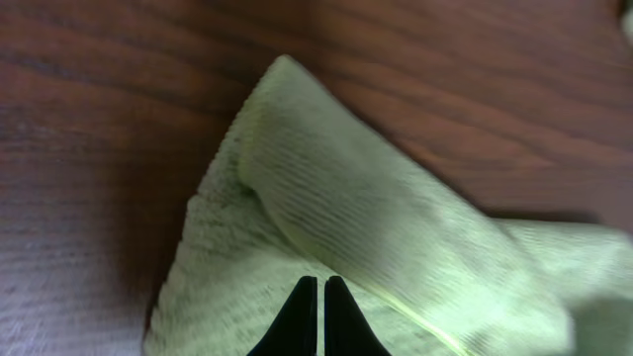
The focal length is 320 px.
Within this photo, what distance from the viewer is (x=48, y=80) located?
0.092m

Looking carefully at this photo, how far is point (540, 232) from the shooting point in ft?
0.622

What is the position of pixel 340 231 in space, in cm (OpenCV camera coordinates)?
(0.8, 2.0, 12.1)

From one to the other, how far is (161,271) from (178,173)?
0.108ft

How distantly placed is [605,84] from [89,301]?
33.5 centimetres

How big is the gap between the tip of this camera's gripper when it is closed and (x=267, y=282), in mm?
28

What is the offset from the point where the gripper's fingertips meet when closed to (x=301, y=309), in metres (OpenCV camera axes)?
(-0.003, -0.005, -0.023)

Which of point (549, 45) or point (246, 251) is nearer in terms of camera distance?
point (246, 251)

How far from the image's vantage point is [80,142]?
0.313 feet

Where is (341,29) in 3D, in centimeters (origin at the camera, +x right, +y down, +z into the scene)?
(0.9, -6.3, 13.4)

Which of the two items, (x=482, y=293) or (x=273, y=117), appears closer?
(x=273, y=117)

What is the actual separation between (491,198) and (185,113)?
164mm

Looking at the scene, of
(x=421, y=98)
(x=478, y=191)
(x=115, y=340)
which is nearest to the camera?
(x=115, y=340)

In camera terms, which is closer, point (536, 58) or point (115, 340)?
point (115, 340)

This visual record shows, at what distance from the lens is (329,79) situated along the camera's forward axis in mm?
133

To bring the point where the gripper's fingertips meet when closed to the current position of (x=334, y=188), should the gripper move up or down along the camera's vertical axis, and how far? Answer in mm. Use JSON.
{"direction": "up", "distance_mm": 30}

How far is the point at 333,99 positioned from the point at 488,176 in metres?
0.106

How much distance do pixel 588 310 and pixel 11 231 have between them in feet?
0.946

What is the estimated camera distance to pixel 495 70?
180 millimetres

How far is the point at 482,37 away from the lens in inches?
6.85

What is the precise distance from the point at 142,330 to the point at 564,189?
10.01 inches

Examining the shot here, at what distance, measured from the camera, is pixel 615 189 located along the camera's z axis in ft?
0.821

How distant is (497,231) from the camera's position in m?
0.166

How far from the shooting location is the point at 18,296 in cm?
9.0

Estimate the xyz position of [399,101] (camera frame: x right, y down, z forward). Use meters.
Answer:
(0.037, -0.036, 0.149)

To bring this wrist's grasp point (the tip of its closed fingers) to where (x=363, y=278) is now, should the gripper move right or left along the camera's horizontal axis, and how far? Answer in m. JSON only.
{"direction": "right", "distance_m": 0.018}

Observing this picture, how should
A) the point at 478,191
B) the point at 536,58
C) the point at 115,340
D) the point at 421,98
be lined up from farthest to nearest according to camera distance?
the point at 536,58
the point at 478,191
the point at 421,98
the point at 115,340
